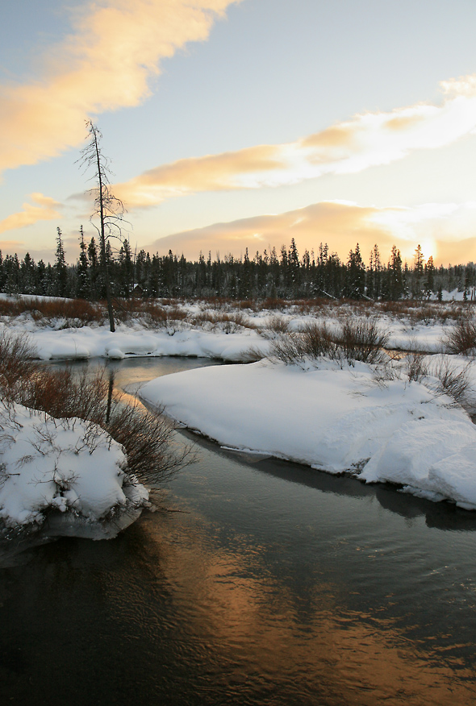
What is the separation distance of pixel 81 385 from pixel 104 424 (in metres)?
0.84

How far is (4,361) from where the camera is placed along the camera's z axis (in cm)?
706

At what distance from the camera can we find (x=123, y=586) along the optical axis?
13.4 ft

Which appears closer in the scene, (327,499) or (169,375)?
(327,499)

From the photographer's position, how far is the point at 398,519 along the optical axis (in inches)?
216

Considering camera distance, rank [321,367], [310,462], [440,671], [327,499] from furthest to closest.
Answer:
[321,367] > [310,462] > [327,499] > [440,671]

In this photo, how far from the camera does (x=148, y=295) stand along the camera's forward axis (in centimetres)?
6938

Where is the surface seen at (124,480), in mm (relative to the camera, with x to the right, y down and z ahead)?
(-1524, 1720, 5402)

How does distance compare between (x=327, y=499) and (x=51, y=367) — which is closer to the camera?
(x=327, y=499)

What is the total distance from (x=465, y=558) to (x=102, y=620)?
3.99 meters

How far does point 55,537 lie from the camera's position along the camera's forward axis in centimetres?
472

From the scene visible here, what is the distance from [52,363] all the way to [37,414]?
12.1 m

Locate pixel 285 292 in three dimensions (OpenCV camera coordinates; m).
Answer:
(9.13, -11.63, 77.75)

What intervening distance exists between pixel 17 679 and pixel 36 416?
9.72 ft

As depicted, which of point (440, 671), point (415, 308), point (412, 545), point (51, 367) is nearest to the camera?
point (440, 671)

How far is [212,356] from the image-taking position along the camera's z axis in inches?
758

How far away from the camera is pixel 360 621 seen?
367 centimetres

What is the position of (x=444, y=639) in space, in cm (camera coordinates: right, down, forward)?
(180, 250, 351)

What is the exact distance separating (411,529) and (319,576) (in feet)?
5.73

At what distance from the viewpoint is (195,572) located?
4.28 meters

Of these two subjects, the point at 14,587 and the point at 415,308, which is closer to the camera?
the point at 14,587

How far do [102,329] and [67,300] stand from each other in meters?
10.1

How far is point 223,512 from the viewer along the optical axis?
5.51m
